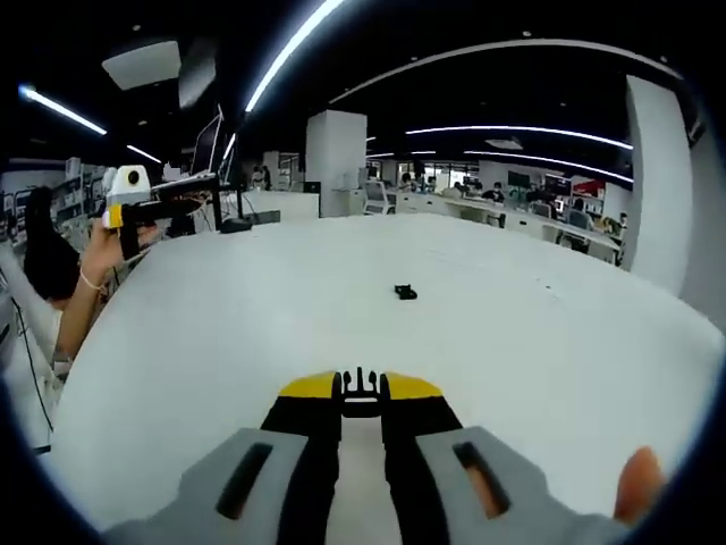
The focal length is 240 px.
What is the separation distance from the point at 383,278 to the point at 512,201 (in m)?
5.871

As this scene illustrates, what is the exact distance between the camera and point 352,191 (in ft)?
13.109

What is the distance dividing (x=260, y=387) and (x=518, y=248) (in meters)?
0.649

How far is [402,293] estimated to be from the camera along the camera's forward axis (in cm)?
26.8

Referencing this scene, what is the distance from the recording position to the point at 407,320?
22.4 cm

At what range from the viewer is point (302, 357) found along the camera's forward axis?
170mm

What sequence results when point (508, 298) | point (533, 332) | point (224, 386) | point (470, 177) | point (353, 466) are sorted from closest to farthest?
point (353, 466)
point (224, 386)
point (533, 332)
point (508, 298)
point (470, 177)

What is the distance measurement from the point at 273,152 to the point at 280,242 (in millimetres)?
5678

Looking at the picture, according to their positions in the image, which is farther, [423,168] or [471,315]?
[423,168]

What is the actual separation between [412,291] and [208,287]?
0.858ft

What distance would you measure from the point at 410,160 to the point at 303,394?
19.637ft

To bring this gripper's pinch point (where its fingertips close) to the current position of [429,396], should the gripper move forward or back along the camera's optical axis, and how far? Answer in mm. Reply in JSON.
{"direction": "back", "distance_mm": 47}

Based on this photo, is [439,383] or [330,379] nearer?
[330,379]

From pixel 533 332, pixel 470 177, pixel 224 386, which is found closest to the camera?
pixel 224 386

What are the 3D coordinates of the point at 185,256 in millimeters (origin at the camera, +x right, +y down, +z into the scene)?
(-361, -30, 392)

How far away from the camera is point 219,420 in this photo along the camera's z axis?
103mm

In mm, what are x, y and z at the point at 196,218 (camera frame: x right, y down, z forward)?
(-1429, -451, 1681)

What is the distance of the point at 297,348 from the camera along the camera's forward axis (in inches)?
7.09

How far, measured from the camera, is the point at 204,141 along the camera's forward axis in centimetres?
73.1

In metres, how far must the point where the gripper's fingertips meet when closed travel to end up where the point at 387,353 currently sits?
0.052

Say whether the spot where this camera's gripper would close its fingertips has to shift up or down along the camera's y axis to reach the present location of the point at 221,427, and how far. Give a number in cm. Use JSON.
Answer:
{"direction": "down", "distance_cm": 3.6}

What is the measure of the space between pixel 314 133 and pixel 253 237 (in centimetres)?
518.1

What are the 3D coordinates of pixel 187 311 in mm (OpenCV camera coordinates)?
(-192, 45, 211)

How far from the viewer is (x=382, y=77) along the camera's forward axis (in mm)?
2839

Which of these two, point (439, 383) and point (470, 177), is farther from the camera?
point (470, 177)

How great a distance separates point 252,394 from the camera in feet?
0.423

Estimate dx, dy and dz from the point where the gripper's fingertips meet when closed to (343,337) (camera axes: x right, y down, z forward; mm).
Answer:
(-27, 1, 69)
